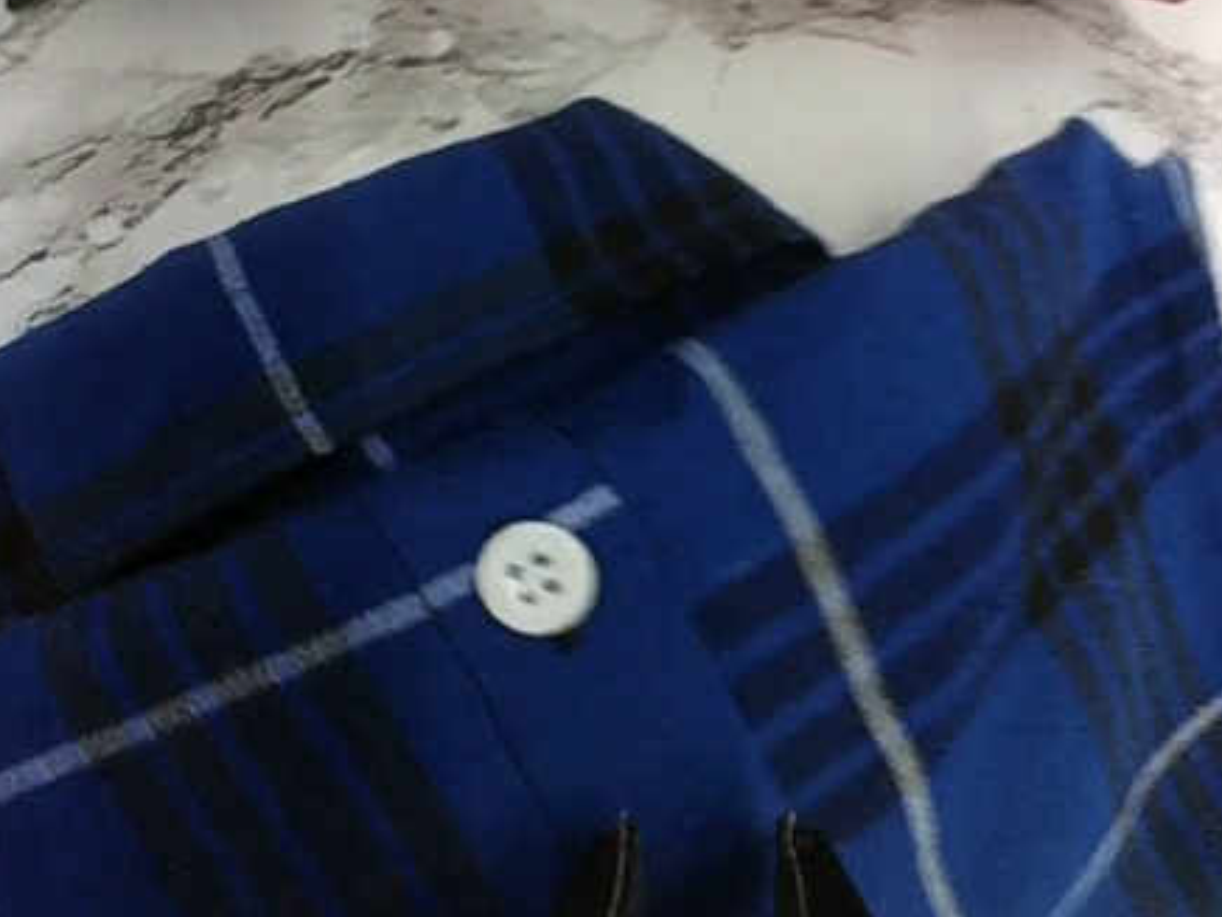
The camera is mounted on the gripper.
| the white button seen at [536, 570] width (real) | 14 mm |
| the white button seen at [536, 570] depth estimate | 104 mm |
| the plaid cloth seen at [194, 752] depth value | 90 mm |
